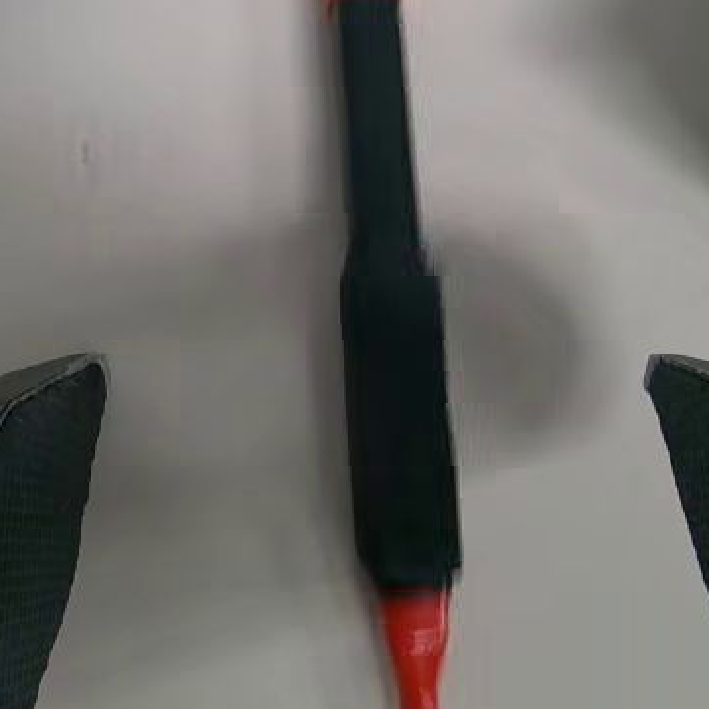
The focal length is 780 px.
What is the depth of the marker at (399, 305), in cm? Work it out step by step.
Physical size ≈ 1.4 cm
Opposite edges: (341, 310), (441, 303)
Size in the image = √((441 − 341)² + (310 − 303)²) = 100 px
Distance = focal length × physical size / size in the image = 780 × 1.4 / 100 = 10.9 cm
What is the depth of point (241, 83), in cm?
10.9
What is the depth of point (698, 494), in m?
0.09
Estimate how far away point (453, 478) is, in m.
0.10
